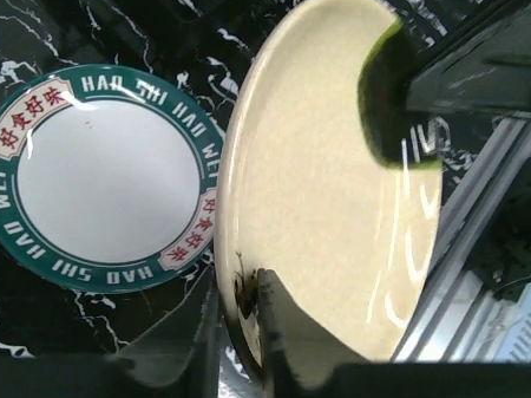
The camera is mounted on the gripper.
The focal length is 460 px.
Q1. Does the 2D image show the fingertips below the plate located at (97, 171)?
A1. Yes.

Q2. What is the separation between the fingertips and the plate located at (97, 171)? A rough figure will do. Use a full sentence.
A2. From the end effector fingertips to the plate located at (97, 171) it is 0.27 meters.

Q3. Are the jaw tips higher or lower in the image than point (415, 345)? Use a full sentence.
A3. The jaw tips are higher in the image.

